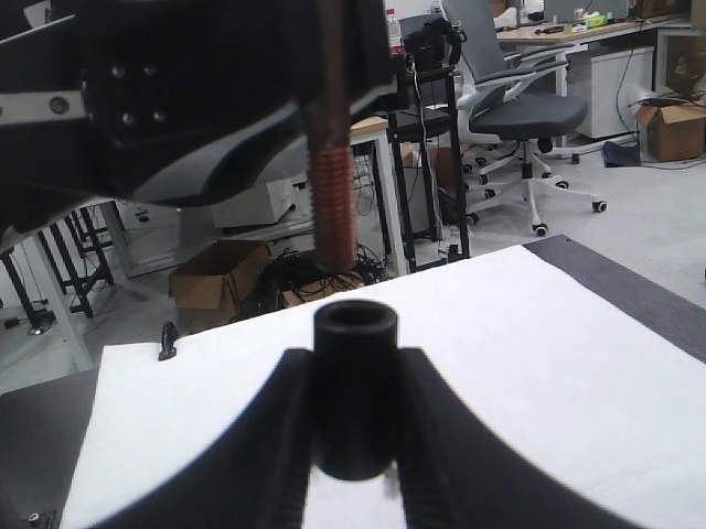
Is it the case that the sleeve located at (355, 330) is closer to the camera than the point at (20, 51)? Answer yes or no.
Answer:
Yes.
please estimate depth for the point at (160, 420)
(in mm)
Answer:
I'd say 575mm.
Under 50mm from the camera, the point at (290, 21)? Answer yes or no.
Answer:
No.
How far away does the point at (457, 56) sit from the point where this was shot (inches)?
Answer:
79.6in from the camera.
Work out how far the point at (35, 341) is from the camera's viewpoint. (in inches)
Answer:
Maybe 92.4in.
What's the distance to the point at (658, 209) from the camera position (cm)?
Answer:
That's 248.0cm.
